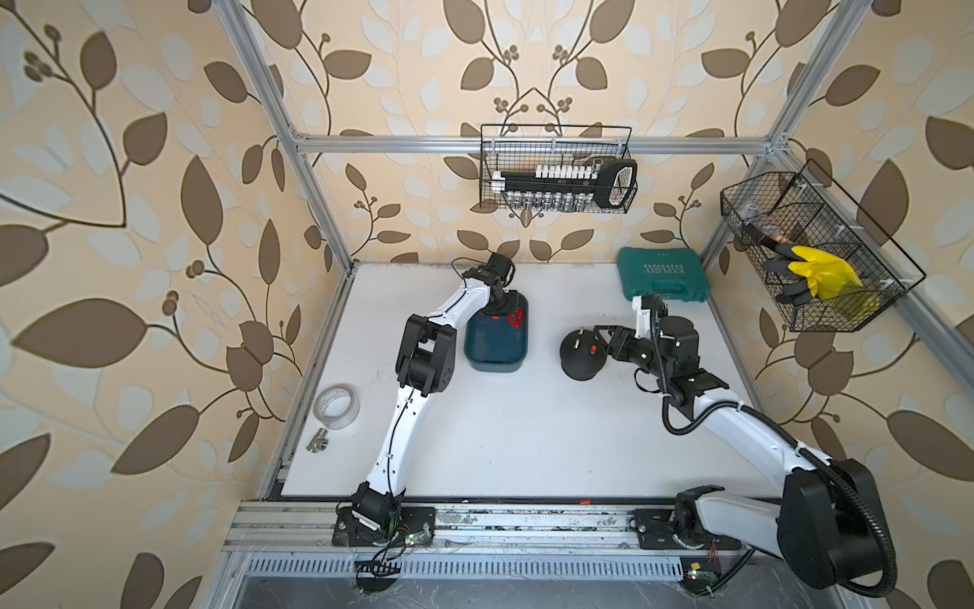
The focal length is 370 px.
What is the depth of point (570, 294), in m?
1.167
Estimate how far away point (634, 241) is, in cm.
120.1
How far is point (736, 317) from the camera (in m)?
1.135
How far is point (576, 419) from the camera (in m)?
0.887
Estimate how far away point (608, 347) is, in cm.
77.0
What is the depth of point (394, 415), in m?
0.672
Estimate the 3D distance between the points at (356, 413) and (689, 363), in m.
0.743
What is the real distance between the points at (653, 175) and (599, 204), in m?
0.236
